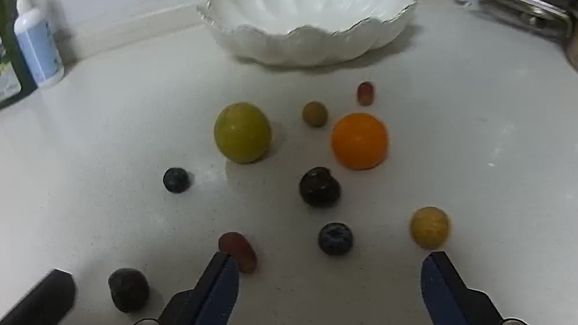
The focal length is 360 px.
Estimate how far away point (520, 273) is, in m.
0.204
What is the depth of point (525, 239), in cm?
22.4
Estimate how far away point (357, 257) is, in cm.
22.5
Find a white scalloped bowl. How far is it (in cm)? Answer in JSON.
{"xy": [297, 33], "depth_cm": 32.9}
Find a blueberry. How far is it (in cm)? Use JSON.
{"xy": [335, 239], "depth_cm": 21.9}
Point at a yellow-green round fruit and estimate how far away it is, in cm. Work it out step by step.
Location: (242, 132)
Edge pixels: (221, 111), (264, 154)
Size in pixels = √((264 - 221)² + (154 - 111)²) = 61 px
Actual size ≈ 4.9 cm
Depth = focal length × actual size / size in pixels = 360 × 4.9 / 61 = 28.9 cm
